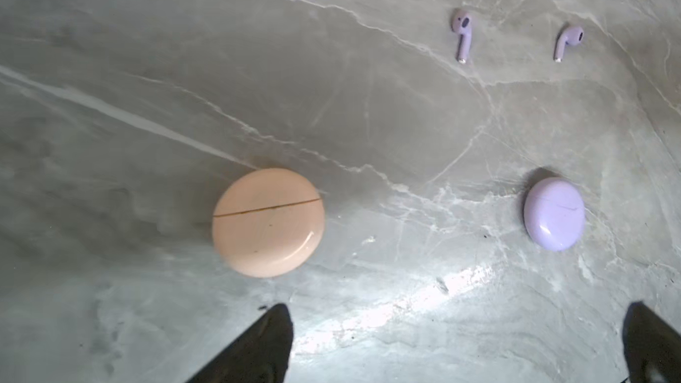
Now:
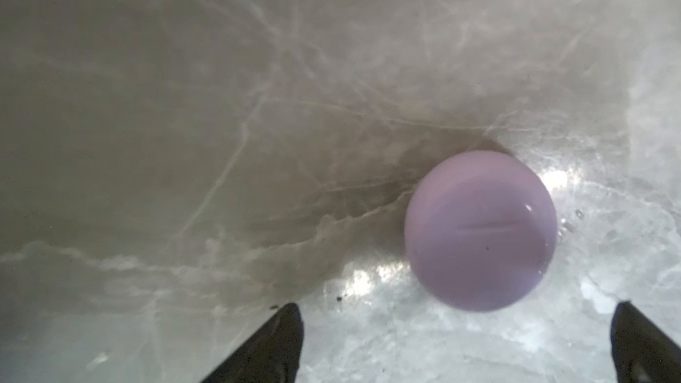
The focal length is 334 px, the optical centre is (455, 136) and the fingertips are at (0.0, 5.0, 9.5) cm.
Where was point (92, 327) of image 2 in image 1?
[374, 220]
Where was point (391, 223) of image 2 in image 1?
[513, 204]
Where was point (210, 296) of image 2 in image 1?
[432, 218]
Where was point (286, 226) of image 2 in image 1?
[473, 191]
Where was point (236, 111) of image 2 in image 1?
[470, 133]
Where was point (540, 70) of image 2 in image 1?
[575, 154]
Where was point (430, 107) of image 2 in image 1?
[537, 156]
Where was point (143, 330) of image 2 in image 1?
[396, 229]
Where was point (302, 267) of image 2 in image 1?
[474, 215]
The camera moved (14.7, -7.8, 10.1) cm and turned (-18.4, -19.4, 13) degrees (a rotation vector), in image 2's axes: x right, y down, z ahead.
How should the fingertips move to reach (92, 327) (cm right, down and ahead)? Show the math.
In image 1: (374, 220)
Lens distortion: small
With the camera's turn undone = (374, 220) rotated by (18.4, 19.4, -13) degrees = (497, 113)
Disparity in x = 497 − 92 = 405 px
Pixels from centre = 497 − 455 = 42 px
Depth = (focal length × move right − pixels from centre × move ahead) ÷ disparity = (334 × 14.7 − 42 × 10.1) ÷ 405 = (4909.8 − 424.2) ÷ 405 = 4485.6 ÷ 405 = 11.1 cm
Right of the camera ≈ -12.1 cm
Down from the camera ≈ 6.0 cm
Offset = (right, down, depth) − fingertips = (-12.1, 6.0, 11.1) − (0.0, 5.0, 9.5) = (-12.1, 1.0, 1.6) cm
If I closed now, would that point be between the fingertips? no
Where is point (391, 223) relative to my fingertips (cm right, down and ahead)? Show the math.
In image 1: (513, 204)
Lens distortion: small
With the camera's turn undone = (513, 204) rotated by (18.4, 19.4, -13) degrees = (644, 66)
Disparity in x = 644 − 391 = 253 px
Pixels from centre = 644 − 455 = 189 px
Depth = (focal length × move right − pixels from centre × move ahead) ÷ disparity = (334 × 14.7 − 189 × 10.1) ÷ 253 = (4909.8 − 1908.9) ÷ 253 = 3000.9 ÷ 253 = 11.9 cm
Right of the camera ≈ -2.3 cm
Down from the camera ≈ 2.9 cm
Offset = (right, down, depth) − fingertips = (-2.3, 2.9, 11.9) − (0.0, 5.0, 9.5) = (-2.3, -2.1, 2.4) cm
If I closed now, would that point be between the fingertips? no
